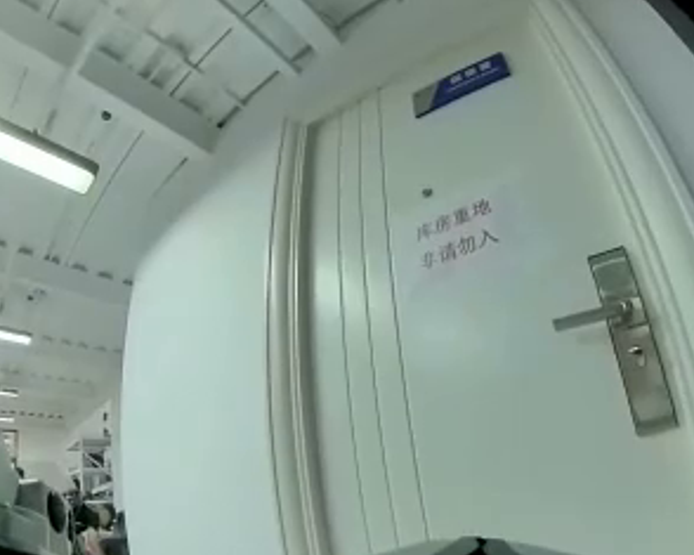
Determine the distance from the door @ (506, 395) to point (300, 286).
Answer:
The distance is about 0.68 metres.
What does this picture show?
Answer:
A tilted view of a closed white door with a metal lever handle, a blue sign and a notice in Chinese, with a cluttered area under ceiling lights off to the left.
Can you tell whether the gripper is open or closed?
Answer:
No, not enough of the gripper is in view to tell.
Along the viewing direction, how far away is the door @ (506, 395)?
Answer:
0.59 metres or so.
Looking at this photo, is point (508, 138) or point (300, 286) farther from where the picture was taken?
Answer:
Point (300, 286).
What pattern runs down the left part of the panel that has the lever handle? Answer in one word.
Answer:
Lines
